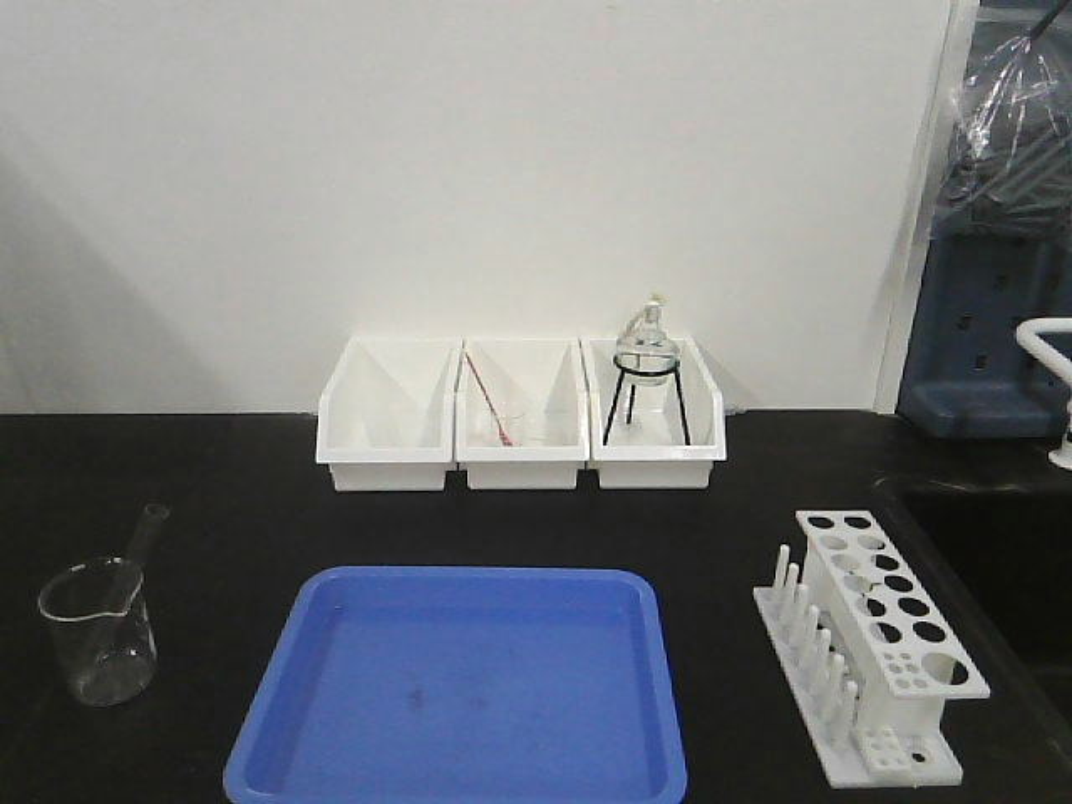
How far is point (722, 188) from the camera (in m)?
1.05
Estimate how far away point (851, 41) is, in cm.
98.2
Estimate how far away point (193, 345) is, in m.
1.13
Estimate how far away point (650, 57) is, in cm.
98.7
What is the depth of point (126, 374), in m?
1.15
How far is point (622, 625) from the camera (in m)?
0.77
